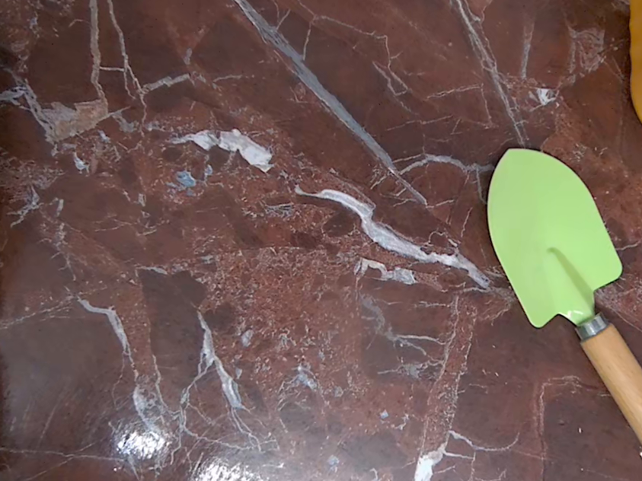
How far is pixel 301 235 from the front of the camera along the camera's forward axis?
0.30 m

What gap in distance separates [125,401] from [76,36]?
18.9 centimetres

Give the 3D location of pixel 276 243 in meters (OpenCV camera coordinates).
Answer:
(-0.023, 0.002, 0.299)

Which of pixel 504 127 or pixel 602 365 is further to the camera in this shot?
pixel 504 127

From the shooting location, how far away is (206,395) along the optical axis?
29.5 cm

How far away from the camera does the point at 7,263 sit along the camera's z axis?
0.30 m

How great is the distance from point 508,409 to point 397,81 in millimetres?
197

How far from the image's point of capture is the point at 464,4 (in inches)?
12.11

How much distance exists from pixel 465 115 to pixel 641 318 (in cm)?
16.3

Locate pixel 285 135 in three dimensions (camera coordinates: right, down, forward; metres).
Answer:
(-0.018, -0.056, 0.302)

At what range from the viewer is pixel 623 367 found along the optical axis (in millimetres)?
273

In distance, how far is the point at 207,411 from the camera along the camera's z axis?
295 millimetres

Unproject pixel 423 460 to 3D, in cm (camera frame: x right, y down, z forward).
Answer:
(6.2, 12.2, 29.4)

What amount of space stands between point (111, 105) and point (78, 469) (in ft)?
0.61

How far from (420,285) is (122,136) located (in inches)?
7.29

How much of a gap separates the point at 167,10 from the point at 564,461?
1.118 feet

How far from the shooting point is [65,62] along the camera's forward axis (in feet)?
0.99

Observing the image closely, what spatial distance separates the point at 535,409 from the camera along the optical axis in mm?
296

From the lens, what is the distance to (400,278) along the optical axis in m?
0.30
